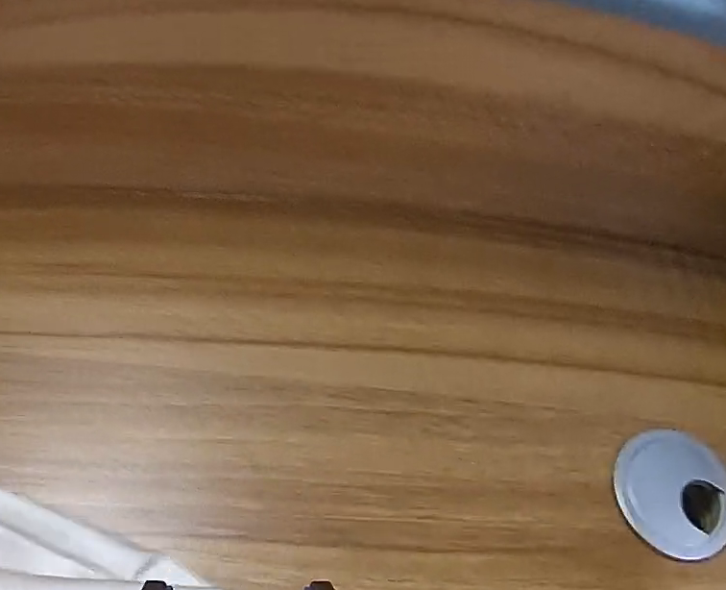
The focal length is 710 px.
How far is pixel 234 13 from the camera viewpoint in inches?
11.26

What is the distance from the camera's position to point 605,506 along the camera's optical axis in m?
0.249

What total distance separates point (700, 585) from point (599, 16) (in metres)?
0.221

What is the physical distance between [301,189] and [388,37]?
90 millimetres

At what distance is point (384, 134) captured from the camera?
0.322 m

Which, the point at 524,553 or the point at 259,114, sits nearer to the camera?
the point at 524,553

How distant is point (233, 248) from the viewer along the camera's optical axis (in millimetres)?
323

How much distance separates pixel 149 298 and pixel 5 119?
12.5 centimetres

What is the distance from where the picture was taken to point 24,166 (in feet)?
1.113

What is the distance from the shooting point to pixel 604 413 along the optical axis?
277mm

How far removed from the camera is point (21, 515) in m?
0.218

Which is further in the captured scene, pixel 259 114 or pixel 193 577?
pixel 259 114

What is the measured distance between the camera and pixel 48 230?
327 mm

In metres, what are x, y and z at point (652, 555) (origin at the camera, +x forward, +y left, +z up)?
(0.237, -0.109, -0.089)

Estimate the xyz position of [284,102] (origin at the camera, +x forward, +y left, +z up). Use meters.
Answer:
(0.313, 0.032, 0.086)

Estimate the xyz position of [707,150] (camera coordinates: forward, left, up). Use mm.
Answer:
(310, -163, 73)

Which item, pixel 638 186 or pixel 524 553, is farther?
pixel 638 186

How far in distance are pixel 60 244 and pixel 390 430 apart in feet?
0.585

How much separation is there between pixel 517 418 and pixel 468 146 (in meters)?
0.124

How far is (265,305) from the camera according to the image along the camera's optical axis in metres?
0.301

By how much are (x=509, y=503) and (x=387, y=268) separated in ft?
0.394
